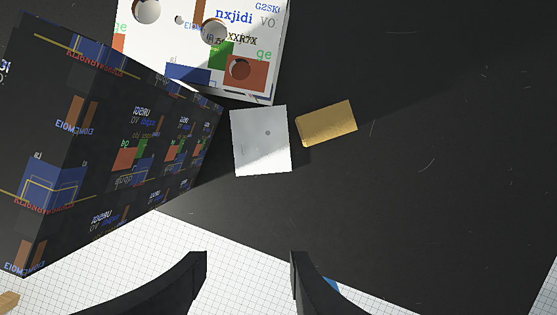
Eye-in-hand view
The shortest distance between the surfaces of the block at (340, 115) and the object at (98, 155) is 10.2 cm.
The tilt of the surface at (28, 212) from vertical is 90 degrees.
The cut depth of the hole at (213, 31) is 2.6 cm.
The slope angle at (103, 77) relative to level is 90 degrees.
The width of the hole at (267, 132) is 0.7 cm.
